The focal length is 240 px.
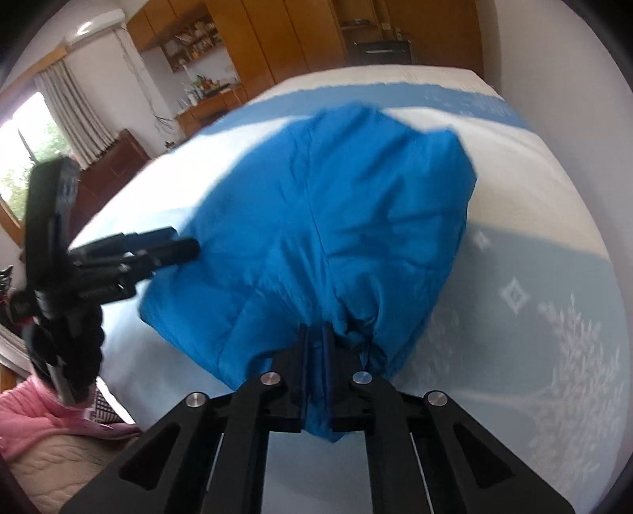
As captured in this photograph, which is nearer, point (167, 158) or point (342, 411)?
point (342, 411)

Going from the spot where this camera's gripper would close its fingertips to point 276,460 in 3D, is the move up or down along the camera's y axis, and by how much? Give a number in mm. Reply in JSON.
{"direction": "down", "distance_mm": 105}

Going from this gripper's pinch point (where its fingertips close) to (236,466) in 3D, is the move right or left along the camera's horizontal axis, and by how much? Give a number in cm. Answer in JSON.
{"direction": "left", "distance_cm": 2.0}

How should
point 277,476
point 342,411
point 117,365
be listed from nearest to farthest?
point 342,411, point 277,476, point 117,365

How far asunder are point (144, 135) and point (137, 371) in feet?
9.72

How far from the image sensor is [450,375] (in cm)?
14.5

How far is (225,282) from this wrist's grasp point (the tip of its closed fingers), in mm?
78

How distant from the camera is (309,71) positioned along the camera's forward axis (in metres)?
1.62

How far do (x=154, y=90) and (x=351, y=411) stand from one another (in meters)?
3.42

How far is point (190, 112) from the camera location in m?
2.17

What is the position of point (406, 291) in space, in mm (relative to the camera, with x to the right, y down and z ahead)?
(48, 12, 124)

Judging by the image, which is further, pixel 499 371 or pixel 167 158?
pixel 167 158

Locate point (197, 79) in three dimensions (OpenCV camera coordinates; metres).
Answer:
(-1.561, -2.484, 2.177)

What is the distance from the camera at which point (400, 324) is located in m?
0.12

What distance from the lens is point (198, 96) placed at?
2214mm

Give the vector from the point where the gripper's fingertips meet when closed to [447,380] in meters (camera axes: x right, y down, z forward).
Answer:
(0.093, 0.044, 0.014)

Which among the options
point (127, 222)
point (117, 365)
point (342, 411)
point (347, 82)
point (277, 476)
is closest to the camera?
point (342, 411)

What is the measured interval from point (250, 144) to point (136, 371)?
0.49 meters

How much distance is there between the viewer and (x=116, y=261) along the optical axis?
0.410 feet

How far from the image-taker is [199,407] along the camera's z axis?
0.06 m

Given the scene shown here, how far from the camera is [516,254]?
18.1 centimetres

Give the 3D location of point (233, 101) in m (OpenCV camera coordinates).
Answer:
(-0.875, -1.767, 2.014)

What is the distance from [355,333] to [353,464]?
10.2 cm

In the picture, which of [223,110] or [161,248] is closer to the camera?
[161,248]

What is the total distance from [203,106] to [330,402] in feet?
10.05

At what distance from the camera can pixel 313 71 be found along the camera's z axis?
1.62 meters

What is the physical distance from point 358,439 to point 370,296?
0.10 metres
